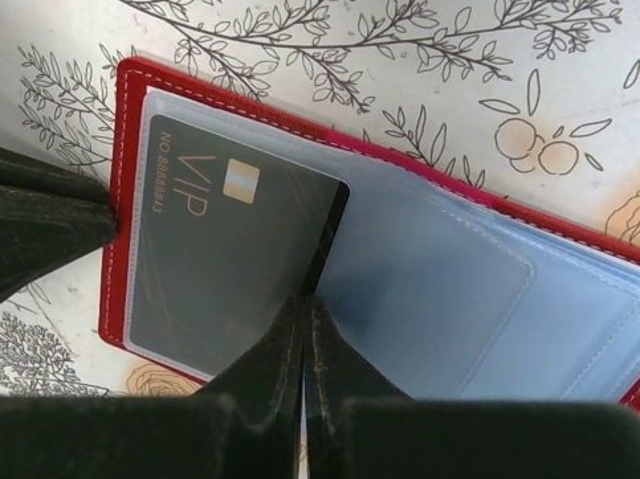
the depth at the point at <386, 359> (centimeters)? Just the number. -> 15.3
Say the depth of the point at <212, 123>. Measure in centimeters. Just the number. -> 13.6
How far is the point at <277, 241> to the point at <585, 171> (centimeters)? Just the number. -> 7.8
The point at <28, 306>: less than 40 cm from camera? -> Yes.
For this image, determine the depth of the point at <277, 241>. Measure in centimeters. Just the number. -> 14.5
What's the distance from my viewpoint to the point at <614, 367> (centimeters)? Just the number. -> 13.5
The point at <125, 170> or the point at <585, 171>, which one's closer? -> point at <585, 171>
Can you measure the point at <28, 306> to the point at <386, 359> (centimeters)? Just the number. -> 13.8
